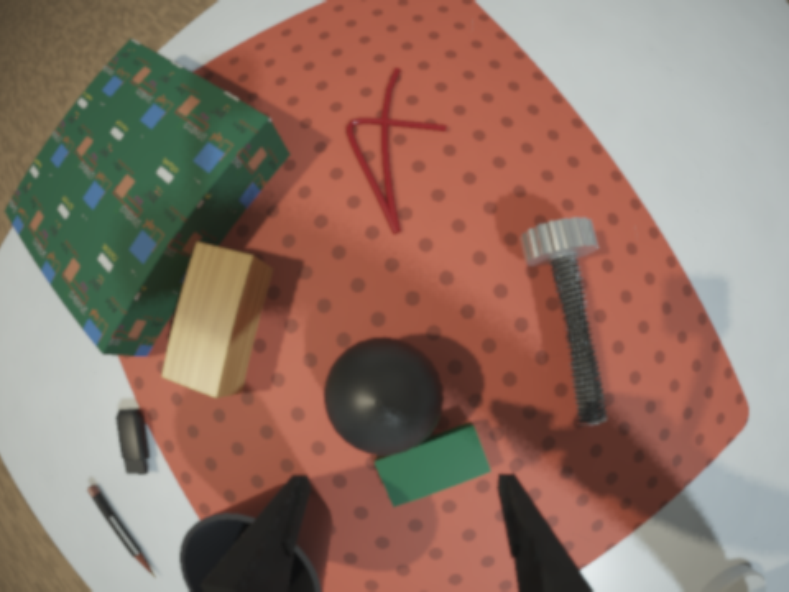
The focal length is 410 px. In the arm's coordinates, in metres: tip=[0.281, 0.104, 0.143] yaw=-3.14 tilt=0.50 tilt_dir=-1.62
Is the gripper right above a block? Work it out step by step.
Block: at (433, 464)
Going straight down, the gripper lands at: (406, 438)
Error right in the picture ≈ 0.015 m
Error up in the picture ≈ -0.024 m
Picture right, in the arm's axes = (cos(yaw), sin(yaw)) = (cos(-3.14), sin(-3.14)) = (-1.000, -0.002)
Picture up, in the arm's axes = (-sin(yaw), cos(yaw)) = (0.002, -1.000)
Move = error right × picture right + error up × picture up = 0.015 × (-1.000, -0.002) + (-0.024) × (0.002, -1.000) = (-0.015, 0.024) m
New position = tip + move = (0.281, 0.104) + (-0.015, 0.024) = (0.266, 0.128) m
Distance to move = √((-0.015)² + 0.024²) = 0.028 m
Lined up (within 0.02 m)? 0.028 ≥ 0.02, so no
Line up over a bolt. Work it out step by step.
Bolt: at (571, 295)
Going straight down, the gripper lands at: (406, 438)
Error right in the picture ≈ 0.100 m
Error up in the picture ≈ 0.076 m
Picture right, in the arm's axes = (cos(yaw), sin(yaw)) = (cos(-3.14), sin(-3.14)) = (-1.000, -0.002)
Picture up, in the arm's axes = (-sin(yaw), cos(yaw)) = (0.002, -1.000)
Move = error right × picture right + error up × picture up = 0.100 × (-1.000, -0.002) + 0.076 × (0.002, -1.000) = (-0.100, -0.076) m
New position = tip + move = (0.281, 0.104) + (-0.100, -0.076) = (0.181, 0.028) m
Distance to move = √((-0.100)² + (-0.076)²) = 0.126 m
Already lined up (within 0.02 m)? 0.126 ≥ 0.02, so no
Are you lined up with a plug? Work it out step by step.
Plug: at (133, 441)
Going straight down, the gripper lands at: (406, 438)
Error right in the picture ≈ -0.199 m
Error up in the picture ≈ -0.024 m
Picture right, in the arm's axes = (cos(yaw), sin(yaw)) = (cos(-3.14), sin(-3.14)) = (-1.000, -0.002)
Picture up, in the arm's axes = (-sin(yaw), cos(yaw)) = (0.002, -1.000)
Move = error right × picture right + error up × picture up = -0.199 × (-1.000, -0.002) + (-0.024) × (0.002, -1.000) = (0.199, 0.024) m
New position = tip + move = (0.281, 0.104) + (0.199, 0.024) = (0.480, 0.128) m
Distance to move = √(0.199² + 0.024²) = 0.200 m
Lined up (within 0.02 m)? 0.200 ≥ 0.02, so no
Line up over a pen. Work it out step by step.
Pen: at (117, 527)
Going straight down, the gripper lands at: (406, 438)
Error right in the picture ≈ -0.231 m
Error up in the picture ≈ -0.100 m
Picture right, in the arm's axes = (cos(yaw), sin(yaw)) = (cos(-3.14), sin(-3.14)) = (-1.000, -0.002)
Picture up, in the arm's axes = (-sin(yaw), cos(yaw)) = (0.002, -1.000)
Move = error right × picture right + error up × picture up = -0.231 × (-1.000, -0.002) + (-0.100) × (0.002, -1.000) = (0.231, 0.100) m
New position = tip + move = (0.281, 0.104) + (0.231, 0.100) = (0.512, 0.204) m
Distance to move = √(0.231² + 0.100²) = 0.252 m
Already lined up (within 0.02 m)? 0.252 ≥ 0.02, so no
